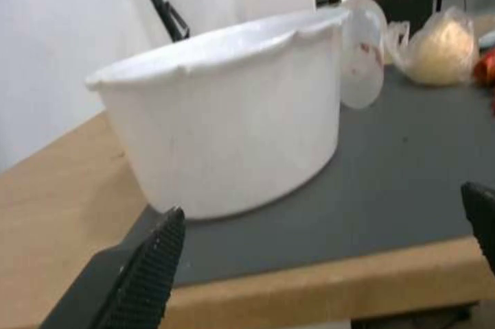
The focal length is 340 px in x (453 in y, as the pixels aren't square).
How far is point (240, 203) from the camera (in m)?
0.252
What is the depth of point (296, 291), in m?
0.189
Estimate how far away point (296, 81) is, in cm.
23.2
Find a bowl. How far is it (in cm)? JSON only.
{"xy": [231, 112], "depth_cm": 22.0}
